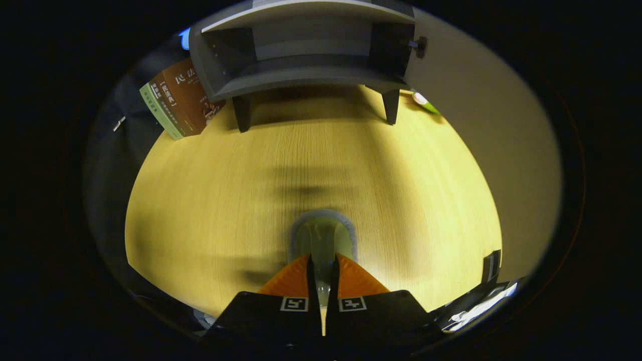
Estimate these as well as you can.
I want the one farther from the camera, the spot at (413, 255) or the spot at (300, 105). the spot at (300, 105)
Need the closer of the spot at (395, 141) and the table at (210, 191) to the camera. the table at (210, 191)
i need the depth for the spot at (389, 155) 0.268 m
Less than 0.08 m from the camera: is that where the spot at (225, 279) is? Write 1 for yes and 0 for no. 0
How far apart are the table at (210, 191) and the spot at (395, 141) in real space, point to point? 0.347 m
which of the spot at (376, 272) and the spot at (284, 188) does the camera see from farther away the spot at (284, 188)
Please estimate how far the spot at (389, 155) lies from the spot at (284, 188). 0.188 m
